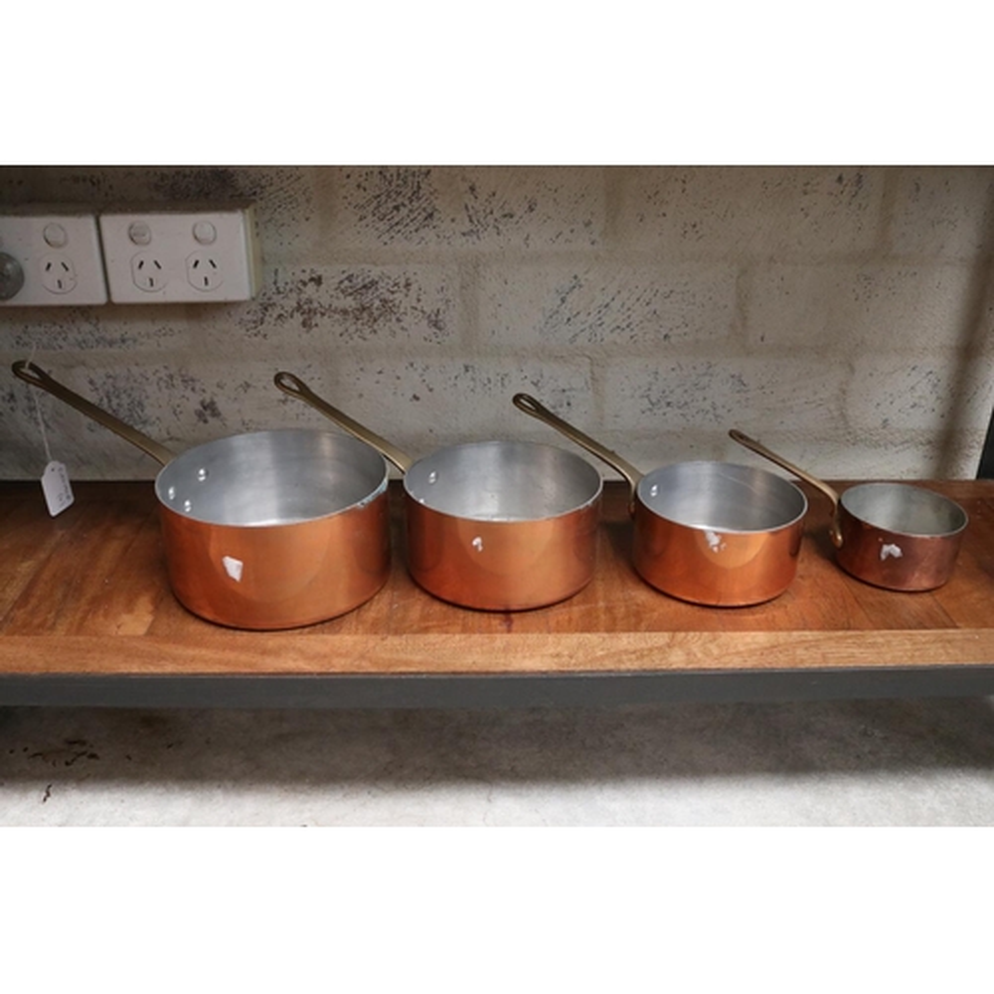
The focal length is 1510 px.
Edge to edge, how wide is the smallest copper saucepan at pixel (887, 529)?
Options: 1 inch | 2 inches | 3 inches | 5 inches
3 inches
